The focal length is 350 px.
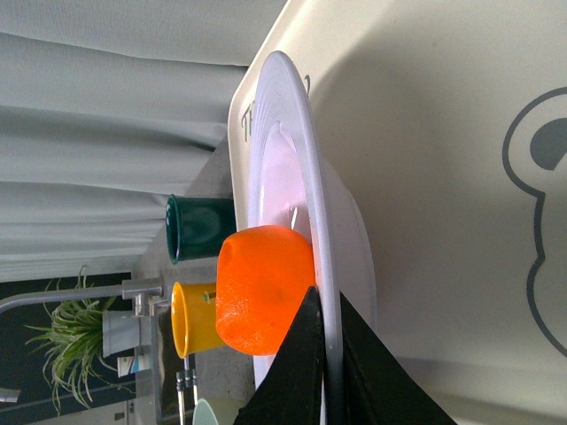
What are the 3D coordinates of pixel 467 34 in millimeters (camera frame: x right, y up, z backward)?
(71, 70, -135)

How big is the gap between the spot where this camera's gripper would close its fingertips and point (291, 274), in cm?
5.8

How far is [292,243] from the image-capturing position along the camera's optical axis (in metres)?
0.167

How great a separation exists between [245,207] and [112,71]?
162 mm

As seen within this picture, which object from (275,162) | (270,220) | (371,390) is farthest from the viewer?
(270,220)

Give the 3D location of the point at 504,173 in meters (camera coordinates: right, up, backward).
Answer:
(0.078, 0.016, -0.124)

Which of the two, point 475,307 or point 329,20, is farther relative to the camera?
point 329,20

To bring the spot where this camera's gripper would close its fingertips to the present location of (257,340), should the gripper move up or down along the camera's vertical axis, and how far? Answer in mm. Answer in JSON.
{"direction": "down", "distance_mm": 33}

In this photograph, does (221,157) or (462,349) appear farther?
(221,157)

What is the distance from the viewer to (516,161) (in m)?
0.120

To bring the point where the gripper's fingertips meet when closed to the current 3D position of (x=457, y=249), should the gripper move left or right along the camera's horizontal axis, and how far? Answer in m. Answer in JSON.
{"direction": "right", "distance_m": 0.062}

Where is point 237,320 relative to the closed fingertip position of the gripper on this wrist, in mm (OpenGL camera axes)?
(-29, -24, -58)

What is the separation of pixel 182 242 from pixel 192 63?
16.8 centimetres

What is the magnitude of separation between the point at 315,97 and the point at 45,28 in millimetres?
173

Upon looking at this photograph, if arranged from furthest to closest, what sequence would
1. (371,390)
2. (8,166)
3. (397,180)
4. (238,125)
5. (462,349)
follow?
(8,166) → (238,125) → (397,180) → (462,349) → (371,390)

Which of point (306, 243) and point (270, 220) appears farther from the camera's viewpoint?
point (270, 220)

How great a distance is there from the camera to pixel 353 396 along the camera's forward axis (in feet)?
0.210

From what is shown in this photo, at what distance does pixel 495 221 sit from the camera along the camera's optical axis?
5.01 inches

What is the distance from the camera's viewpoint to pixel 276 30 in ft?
0.873

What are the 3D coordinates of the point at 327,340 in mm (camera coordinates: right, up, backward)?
(9, -27, -77)

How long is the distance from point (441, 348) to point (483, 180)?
0.072m

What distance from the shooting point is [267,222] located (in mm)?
234

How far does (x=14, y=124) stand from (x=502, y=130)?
0.434 m

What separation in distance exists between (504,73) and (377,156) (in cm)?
6.8

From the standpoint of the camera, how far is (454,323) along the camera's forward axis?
14.3 cm

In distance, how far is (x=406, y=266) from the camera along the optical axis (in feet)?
0.544

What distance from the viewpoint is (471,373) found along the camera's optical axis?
0.137 meters
